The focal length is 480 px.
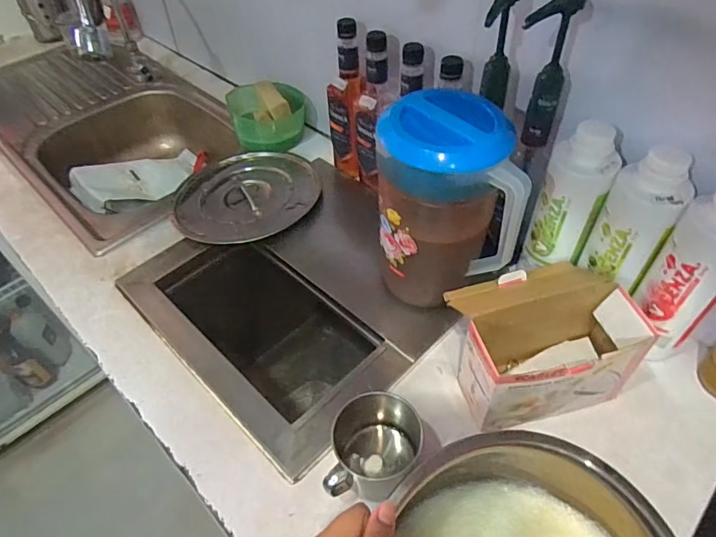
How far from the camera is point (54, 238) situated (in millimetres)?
837

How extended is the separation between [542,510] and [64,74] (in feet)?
4.96

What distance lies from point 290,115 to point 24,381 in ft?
4.12

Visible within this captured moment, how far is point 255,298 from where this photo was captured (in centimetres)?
102.4

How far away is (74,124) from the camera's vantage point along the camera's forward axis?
3.651ft

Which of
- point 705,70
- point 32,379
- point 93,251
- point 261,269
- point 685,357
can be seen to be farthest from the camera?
point 32,379

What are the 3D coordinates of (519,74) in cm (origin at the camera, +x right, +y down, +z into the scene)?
(21.3, -25.6, 63.0)

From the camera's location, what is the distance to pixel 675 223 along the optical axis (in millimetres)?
518

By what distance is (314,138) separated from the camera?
3.344ft

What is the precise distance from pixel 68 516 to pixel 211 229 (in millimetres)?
1303

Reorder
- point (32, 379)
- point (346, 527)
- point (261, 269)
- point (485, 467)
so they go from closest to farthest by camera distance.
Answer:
point (346, 527) < point (485, 467) < point (261, 269) < point (32, 379)

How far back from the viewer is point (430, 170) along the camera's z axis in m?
0.54

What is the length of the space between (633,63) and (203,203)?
68.4 centimetres

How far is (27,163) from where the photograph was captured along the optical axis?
1.01 m

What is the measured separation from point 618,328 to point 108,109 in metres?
1.18

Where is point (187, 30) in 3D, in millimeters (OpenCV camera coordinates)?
(-430, -602, 1206)

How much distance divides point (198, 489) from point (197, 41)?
106.9 cm

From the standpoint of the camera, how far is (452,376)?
0.63m

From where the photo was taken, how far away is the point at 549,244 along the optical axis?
2.071ft

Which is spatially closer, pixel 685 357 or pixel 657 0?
pixel 657 0

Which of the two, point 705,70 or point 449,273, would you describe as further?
point 449,273

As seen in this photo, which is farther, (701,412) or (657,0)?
(701,412)

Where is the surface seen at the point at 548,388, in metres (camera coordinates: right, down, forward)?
(0.205, 0.129, 0.515)
